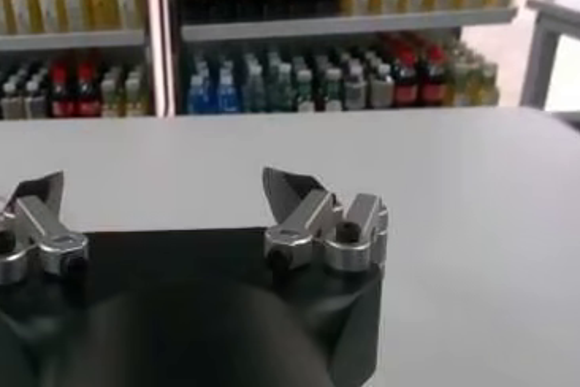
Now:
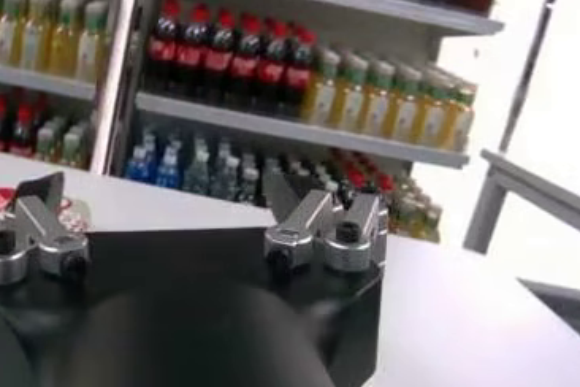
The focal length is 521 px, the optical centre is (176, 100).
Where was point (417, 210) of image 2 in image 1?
[471, 72]
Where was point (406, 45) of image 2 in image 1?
out of view
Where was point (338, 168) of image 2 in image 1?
[387, 50]
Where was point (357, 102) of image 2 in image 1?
out of view
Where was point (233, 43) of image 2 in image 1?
out of view
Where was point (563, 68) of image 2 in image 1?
out of view
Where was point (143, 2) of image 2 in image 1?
out of view
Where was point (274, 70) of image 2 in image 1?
out of view
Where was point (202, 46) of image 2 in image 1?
out of view
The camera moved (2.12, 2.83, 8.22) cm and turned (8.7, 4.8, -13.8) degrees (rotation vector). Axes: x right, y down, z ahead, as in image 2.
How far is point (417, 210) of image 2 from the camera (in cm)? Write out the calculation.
Match in image 1: (471, 72)
Lens distortion: small
Without the rotation = (471, 72) rotated by (-8.7, -4.8, 13.8) degrees = (408, 214)
Parallax in x = 408 − 417 = -9 px, too small to triangulate
Depth by eye ≈ 133.9 cm
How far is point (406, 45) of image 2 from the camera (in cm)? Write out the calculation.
Match in image 1: out of view, so can't triangulate
Depth by eye ≈ 163.2 cm
